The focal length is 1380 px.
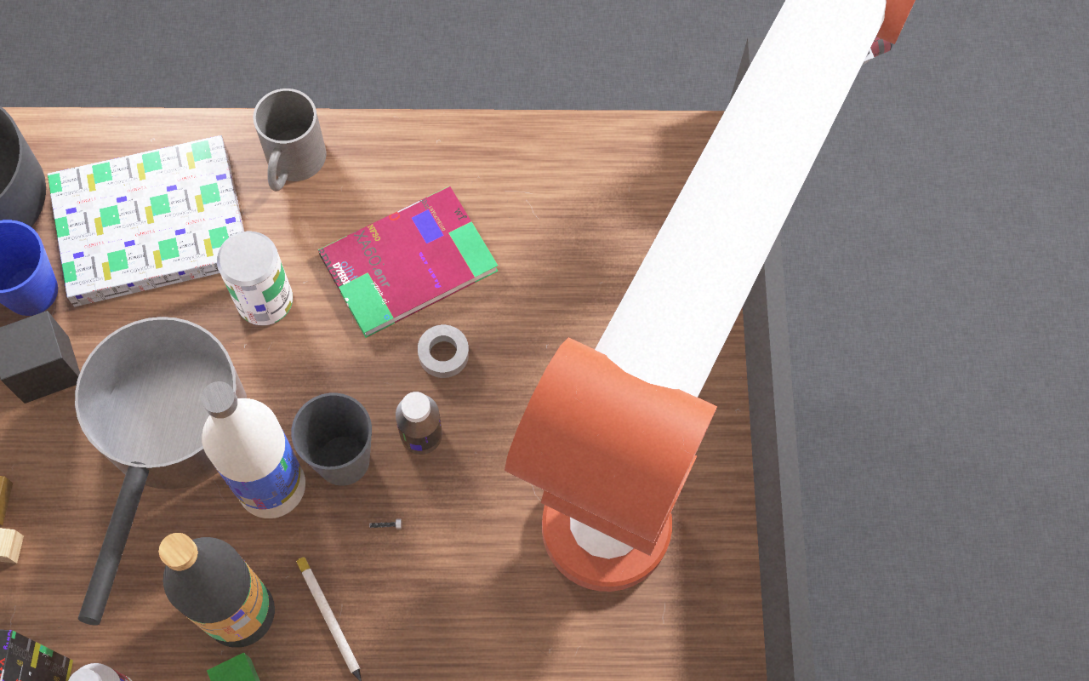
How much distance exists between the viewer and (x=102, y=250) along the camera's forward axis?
1.60 metres

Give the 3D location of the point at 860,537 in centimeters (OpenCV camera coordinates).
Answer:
(54.9, 34.2, 239.0)

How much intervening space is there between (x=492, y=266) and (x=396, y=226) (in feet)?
0.41

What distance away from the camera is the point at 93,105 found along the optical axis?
8.741 ft

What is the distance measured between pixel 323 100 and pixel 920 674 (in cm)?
152.3

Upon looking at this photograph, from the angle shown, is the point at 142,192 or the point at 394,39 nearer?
the point at 142,192

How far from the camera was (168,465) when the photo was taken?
1.44 m

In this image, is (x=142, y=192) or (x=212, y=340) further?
(x=142, y=192)

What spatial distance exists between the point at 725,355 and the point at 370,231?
1.449 ft

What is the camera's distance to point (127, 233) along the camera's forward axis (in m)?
1.60

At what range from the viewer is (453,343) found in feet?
5.21

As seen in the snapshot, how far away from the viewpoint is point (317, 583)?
1.48 meters

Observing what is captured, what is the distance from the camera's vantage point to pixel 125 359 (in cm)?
154.5

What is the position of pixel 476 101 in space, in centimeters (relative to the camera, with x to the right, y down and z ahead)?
(-13.2, -46.6, 268.8)

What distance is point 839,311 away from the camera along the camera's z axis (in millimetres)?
2545

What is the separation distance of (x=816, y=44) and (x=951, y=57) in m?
1.77
